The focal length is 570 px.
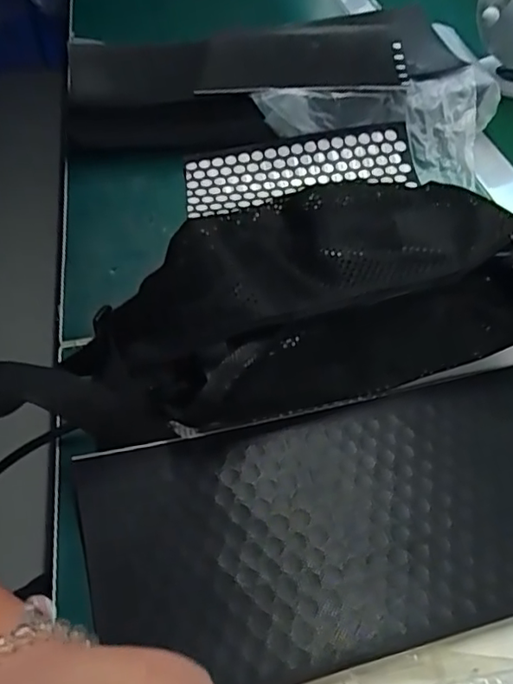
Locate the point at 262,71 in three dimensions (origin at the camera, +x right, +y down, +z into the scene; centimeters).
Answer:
(0.6, -24.5, 53.9)

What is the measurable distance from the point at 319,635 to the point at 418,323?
178 millimetres

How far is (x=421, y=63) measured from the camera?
1.791 feet

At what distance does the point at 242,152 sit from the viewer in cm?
49.8

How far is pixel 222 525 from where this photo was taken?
28.3 centimetres

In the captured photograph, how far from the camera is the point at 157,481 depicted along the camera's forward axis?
0.961 ft

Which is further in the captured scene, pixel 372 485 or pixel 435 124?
pixel 435 124

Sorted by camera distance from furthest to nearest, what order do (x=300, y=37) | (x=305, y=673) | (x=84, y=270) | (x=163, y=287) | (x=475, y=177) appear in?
(x=300, y=37), (x=475, y=177), (x=84, y=270), (x=163, y=287), (x=305, y=673)

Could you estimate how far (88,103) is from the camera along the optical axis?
1.627ft

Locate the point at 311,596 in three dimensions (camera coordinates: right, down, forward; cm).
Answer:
(2.6, 12.0, 26.2)

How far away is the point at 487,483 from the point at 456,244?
143 mm

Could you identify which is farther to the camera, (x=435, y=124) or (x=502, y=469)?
(x=435, y=124)

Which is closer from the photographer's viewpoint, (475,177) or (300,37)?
(475,177)

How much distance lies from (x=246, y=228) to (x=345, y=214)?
0.065 m

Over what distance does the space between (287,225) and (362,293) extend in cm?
8.9

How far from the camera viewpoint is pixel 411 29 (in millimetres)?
586

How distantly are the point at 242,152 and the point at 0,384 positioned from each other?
0.296 meters

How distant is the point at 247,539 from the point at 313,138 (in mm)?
348

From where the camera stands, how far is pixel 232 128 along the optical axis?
51.8 centimetres

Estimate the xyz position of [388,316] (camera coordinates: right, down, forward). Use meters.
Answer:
(0.075, -0.014, 0.325)

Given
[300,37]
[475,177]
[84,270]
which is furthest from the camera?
[300,37]

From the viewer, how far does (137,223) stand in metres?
0.456

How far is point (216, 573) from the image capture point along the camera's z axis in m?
0.268
